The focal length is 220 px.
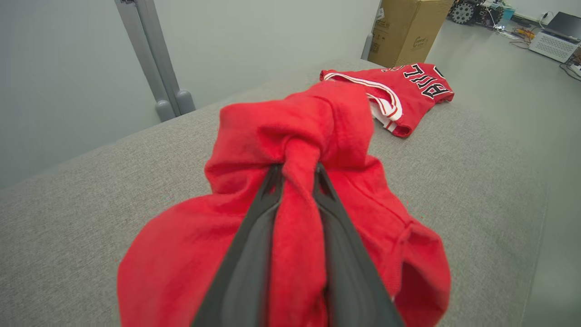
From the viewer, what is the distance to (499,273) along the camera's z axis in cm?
20.4

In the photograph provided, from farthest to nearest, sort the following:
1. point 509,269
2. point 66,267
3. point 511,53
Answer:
1. point 511,53
2. point 509,269
3. point 66,267

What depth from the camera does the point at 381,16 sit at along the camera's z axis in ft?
3.091

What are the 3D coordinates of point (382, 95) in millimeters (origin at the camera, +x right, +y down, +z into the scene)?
(145, -94, 344)

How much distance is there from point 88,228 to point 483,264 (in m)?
0.375

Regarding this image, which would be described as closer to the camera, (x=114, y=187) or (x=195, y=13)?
(x=114, y=187)

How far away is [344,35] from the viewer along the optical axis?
2.830 ft

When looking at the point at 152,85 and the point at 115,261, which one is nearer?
the point at 115,261

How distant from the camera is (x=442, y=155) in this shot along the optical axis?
30.1 centimetres

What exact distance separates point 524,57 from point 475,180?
2.520m

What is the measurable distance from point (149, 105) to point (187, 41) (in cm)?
17.4

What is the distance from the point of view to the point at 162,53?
477 millimetres

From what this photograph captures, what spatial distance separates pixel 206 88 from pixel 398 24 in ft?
2.741

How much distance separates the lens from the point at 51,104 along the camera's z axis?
390mm

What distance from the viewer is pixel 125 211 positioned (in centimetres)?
20.4

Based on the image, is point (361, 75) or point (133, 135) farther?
point (361, 75)

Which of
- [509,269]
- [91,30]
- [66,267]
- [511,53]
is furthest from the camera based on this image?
[511,53]

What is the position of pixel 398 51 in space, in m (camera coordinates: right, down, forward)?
(0.476, -0.459, 0.959)

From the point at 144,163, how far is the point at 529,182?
49.6 cm

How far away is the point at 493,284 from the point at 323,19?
2.624ft

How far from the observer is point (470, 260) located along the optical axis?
0.210 m

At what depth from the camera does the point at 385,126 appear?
31.8cm

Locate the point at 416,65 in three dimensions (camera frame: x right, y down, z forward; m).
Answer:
(0.238, -0.169, 0.410)
